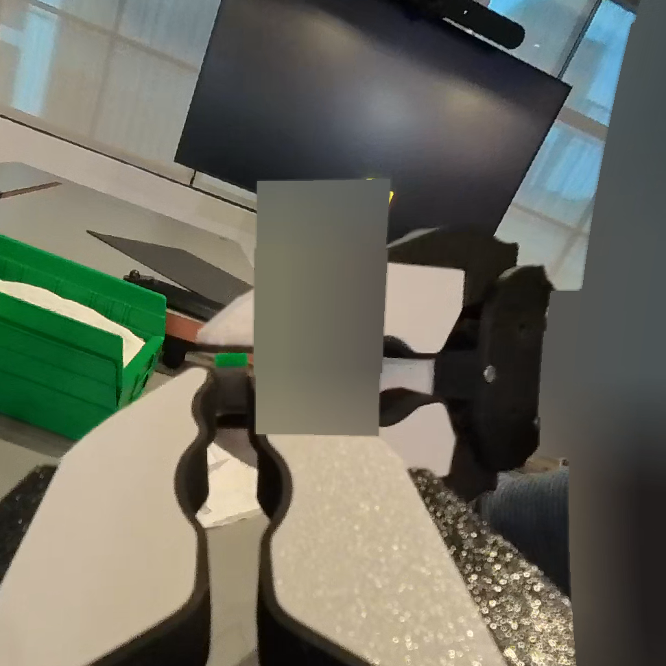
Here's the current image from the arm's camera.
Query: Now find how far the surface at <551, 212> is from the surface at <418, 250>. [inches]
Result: 194.8 inches
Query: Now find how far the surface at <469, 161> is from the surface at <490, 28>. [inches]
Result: 21.2 inches
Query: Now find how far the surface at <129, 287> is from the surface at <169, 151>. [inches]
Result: 141.8 inches
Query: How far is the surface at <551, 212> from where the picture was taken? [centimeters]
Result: 480.5 centimeters
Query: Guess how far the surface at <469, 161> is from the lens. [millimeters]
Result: 3053 millimeters
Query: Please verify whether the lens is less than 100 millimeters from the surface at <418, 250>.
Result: no
